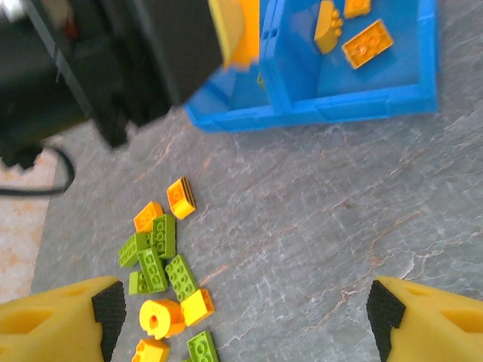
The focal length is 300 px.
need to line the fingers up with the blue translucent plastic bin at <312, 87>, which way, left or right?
right
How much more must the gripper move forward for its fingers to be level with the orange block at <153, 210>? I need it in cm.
33.8 centimetres
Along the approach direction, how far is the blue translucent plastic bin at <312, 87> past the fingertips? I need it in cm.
32.8 centimetres
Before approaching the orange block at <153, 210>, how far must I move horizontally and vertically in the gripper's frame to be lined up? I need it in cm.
left 14.8 centimetres, then down 18.3 centimetres
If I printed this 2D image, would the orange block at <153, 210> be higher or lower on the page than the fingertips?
higher
